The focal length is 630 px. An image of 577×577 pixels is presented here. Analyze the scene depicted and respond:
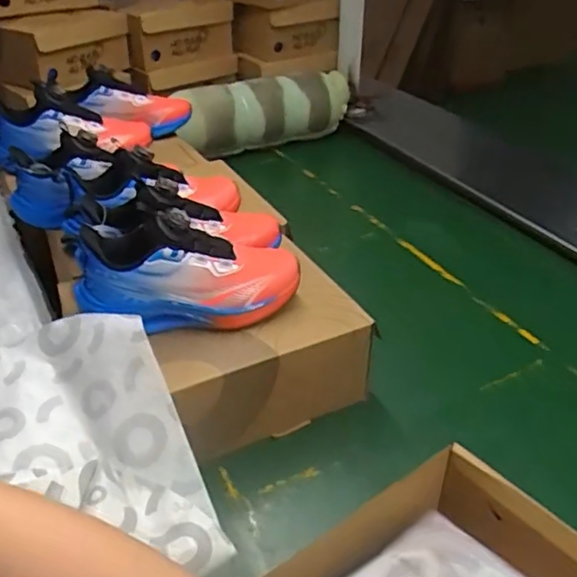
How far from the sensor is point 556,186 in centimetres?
148.9

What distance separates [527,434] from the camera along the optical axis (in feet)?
2.453

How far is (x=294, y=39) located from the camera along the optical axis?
1418 mm

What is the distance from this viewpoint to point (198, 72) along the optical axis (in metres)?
1.370

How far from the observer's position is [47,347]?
62.9cm

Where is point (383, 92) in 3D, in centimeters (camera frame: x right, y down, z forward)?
(23.6, -48.9, 156.5)

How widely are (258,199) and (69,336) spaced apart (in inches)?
15.58

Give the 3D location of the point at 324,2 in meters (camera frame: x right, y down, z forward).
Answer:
(0.081, -0.639, 1.398)

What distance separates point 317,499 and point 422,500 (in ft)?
0.444

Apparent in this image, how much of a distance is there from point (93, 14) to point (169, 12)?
6.70 inches

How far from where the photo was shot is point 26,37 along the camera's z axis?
115.6 cm

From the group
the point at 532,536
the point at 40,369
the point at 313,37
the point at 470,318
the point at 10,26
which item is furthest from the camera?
the point at 313,37

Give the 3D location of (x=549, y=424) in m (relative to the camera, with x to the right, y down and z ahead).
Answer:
(0.304, 0.158, 0.759)

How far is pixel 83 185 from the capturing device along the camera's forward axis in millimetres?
779

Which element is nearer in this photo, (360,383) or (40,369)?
(40,369)

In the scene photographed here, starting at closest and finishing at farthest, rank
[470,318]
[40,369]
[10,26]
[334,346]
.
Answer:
[40,369]
[334,346]
[470,318]
[10,26]

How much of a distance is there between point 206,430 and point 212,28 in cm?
102.9

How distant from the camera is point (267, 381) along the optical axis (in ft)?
2.102

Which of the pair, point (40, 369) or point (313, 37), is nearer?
point (40, 369)

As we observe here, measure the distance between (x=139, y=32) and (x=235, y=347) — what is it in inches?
35.23

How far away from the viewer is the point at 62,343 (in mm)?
627

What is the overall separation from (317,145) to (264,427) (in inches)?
32.40

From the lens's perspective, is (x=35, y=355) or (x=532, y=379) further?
(x=532, y=379)
